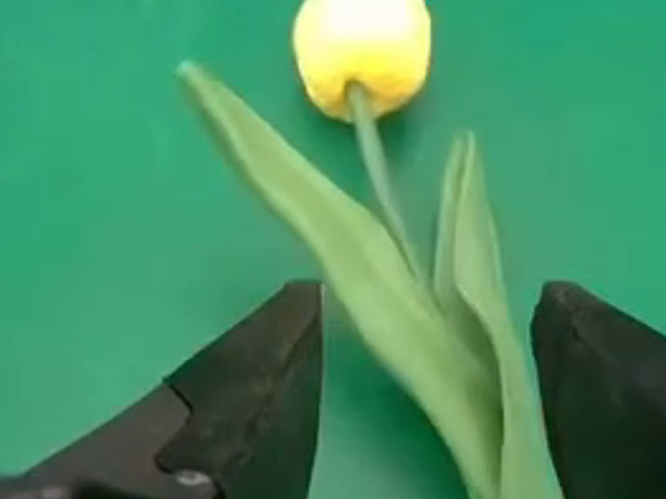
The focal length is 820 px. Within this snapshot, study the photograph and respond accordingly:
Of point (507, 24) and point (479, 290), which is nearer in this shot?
point (479, 290)

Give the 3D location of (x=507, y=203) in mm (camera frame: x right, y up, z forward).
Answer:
(40, 11, 187)

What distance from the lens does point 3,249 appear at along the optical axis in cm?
16.5

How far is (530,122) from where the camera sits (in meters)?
0.204

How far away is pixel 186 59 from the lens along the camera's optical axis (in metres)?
0.206

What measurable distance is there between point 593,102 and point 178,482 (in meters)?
0.178

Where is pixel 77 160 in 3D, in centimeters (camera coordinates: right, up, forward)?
(-5.7, 2.0, 18.2)

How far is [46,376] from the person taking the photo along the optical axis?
150 millimetres

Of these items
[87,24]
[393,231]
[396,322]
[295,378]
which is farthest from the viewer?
[87,24]

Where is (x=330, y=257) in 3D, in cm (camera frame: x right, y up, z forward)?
(0.0, -0.1, 14.6)

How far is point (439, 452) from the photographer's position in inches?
5.80

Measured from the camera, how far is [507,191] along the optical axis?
18.9 cm

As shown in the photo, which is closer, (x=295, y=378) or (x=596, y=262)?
(x=295, y=378)

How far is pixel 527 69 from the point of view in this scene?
217 millimetres

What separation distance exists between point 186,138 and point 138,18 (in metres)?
0.046

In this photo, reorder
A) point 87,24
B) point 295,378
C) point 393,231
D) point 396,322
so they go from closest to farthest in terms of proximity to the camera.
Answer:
point 295,378 → point 396,322 → point 393,231 → point 87,24

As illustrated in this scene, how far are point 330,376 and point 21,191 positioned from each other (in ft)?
0.256

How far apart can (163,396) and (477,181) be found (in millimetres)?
123

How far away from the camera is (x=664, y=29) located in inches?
9.27

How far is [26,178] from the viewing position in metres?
0.177

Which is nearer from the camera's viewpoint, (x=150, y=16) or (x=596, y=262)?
(x=596, y=262)

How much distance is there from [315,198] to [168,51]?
0.266 ft

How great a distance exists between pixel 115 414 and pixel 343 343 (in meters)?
0.091
